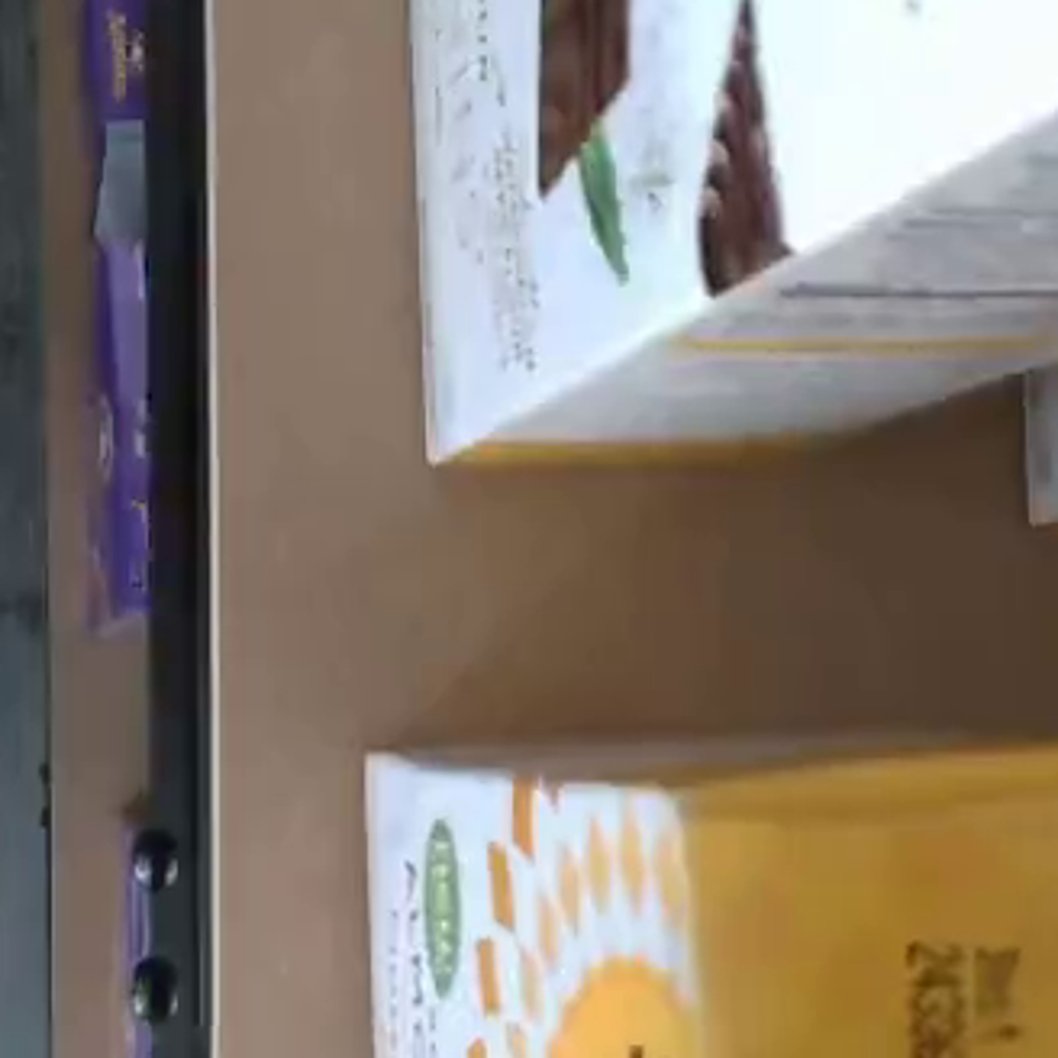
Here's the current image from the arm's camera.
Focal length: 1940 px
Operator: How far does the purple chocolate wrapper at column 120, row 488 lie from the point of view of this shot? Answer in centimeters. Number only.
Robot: 72.1
